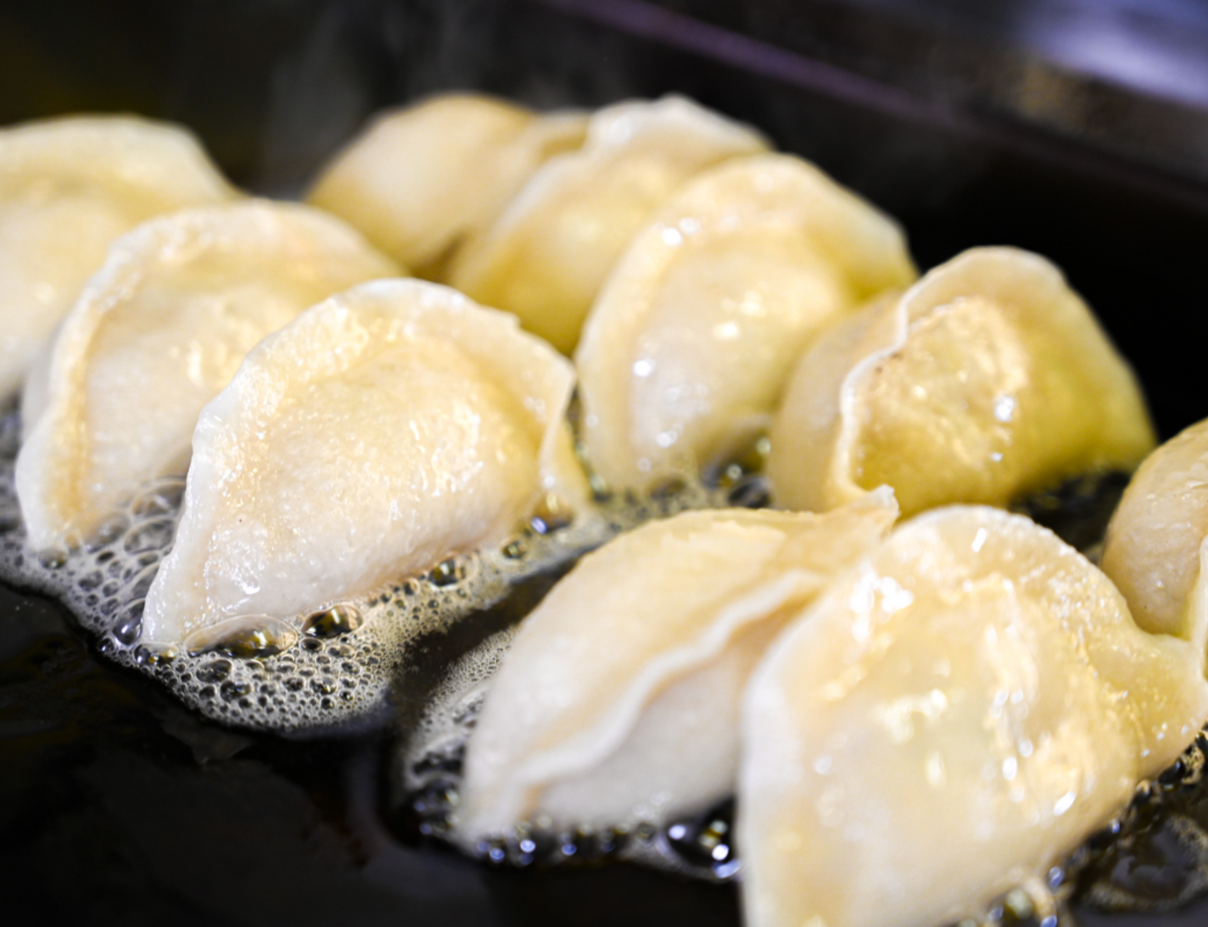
1. What does the pan-fried dumpling at x=649, y=668 measure across in inches? Return JSON.
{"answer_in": 1.4}
2. Need to know how long the pan-fried dumpling at x=649, y=668 is before moving on. Answer in inches. Return JSON.
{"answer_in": 3.0}
3. How far away from the viewer does the pan-fried dumpling at x=649, y=668 sit in inches? Return JSON.
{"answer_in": 7.8}
